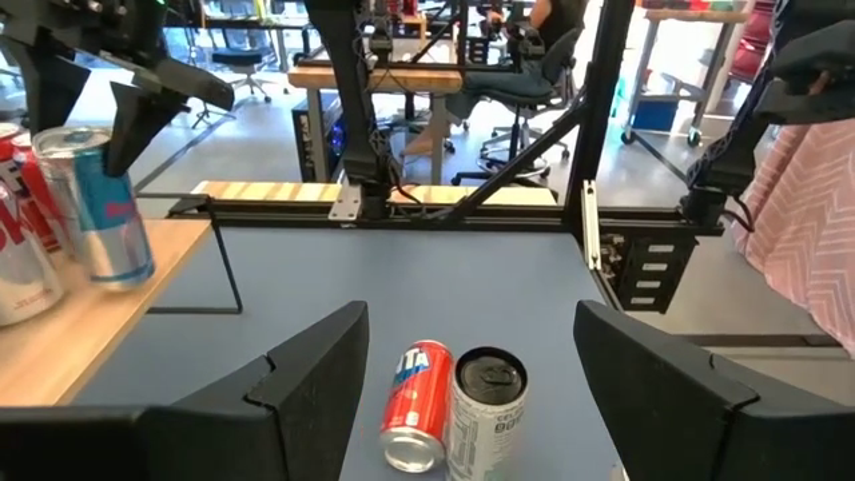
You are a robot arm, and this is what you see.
Down or up — which way should the gripper shift in the frame to approach the red soda can at (417, 406)?
Options: down | up
down

Direction check: does moving the slim can at (94, 195) to the red soda can at (417, 406) mean going left or right in the image?
Options: left | right
right

Which lateral side of the Diet Coke can at (31, 286), as seen in the photo, are the fingertips on?
Options: left | right
right

If the Diet Coke can at (31, 286) is your reference, is the red soda can at (417, 406) up or down in this image?
Options: down | up
down

From what you can see on screen, is the Diet Coke can at (31, 286) up or down from the slim can at (94, 195)?
Options: up | down
down

